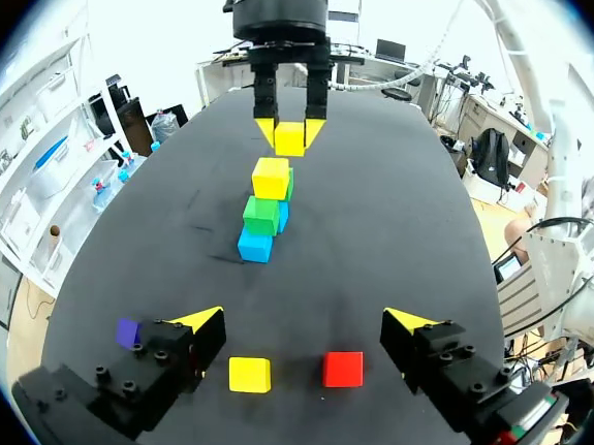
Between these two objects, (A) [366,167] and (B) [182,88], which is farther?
(B) [182,88]

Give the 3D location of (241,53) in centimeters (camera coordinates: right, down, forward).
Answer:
(-67.7, -203.7, 196.0)

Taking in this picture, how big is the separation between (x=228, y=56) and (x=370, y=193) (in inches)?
111.22

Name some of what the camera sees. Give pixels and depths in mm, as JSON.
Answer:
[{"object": "red cube", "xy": [343, 368], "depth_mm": 142}, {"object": "loose yellow cube", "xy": [249, 374], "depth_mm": 138}, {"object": "purple cube", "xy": [128, 334], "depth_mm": 149}]

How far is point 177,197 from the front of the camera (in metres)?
0.31

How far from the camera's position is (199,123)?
50.1 cm

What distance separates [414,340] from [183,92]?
2979 millimetres

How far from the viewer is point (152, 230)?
0.889ft

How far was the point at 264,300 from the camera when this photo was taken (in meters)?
0.21

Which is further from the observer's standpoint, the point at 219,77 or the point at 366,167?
the point at 219,77

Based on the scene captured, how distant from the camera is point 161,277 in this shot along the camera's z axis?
225 mm

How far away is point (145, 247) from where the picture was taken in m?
0.25

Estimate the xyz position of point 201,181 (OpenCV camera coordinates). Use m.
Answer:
(-0.159, -0.070, 0.336)

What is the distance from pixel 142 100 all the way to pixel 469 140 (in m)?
3.20

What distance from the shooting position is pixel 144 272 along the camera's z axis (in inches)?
8.97

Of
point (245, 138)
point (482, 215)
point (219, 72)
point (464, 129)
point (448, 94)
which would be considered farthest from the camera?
point (219, 72)

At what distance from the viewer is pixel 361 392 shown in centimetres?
14.7

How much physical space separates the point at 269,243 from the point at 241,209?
0.09 m
